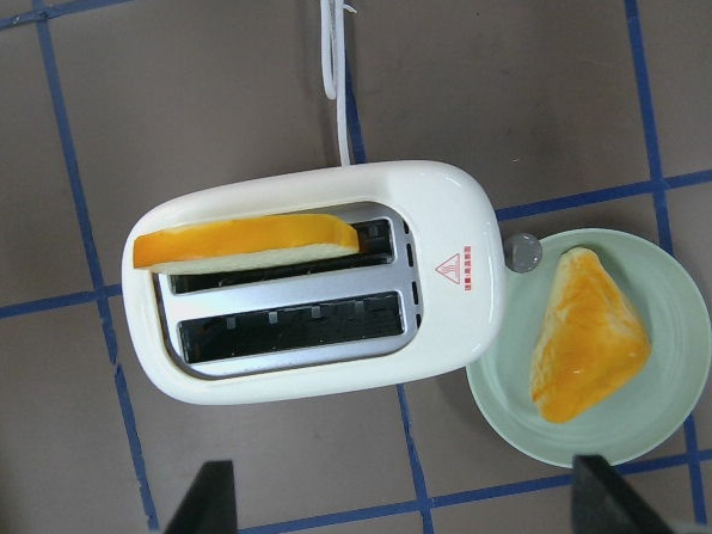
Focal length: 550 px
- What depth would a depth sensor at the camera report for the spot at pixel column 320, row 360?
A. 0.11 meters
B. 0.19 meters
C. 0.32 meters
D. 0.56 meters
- C.
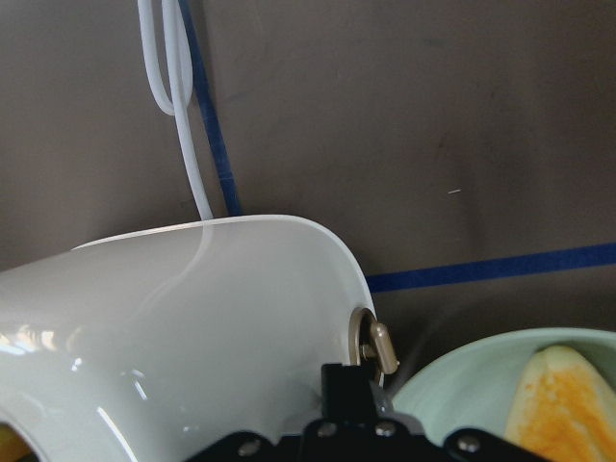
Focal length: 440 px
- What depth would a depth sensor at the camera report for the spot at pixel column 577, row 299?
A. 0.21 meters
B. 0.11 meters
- A.
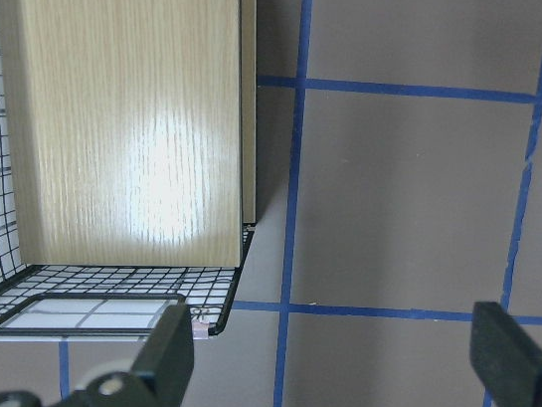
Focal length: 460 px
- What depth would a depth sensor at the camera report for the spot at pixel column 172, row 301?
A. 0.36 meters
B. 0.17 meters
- A.
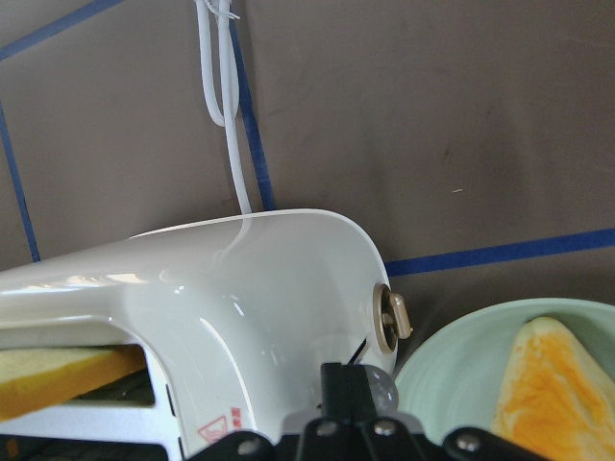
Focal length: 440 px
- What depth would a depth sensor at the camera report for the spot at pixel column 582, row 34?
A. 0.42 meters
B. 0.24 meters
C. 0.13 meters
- B.
